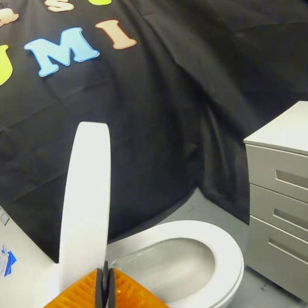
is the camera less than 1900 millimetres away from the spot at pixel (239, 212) yes
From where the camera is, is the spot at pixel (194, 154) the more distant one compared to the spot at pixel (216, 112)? yes
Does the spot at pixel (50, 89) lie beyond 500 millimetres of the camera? yes
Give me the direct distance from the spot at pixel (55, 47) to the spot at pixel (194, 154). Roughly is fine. 1124 millimetres
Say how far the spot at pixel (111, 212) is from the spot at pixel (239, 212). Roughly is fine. 712 millimetres
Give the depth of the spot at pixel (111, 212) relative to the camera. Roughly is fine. 1081 millimetres
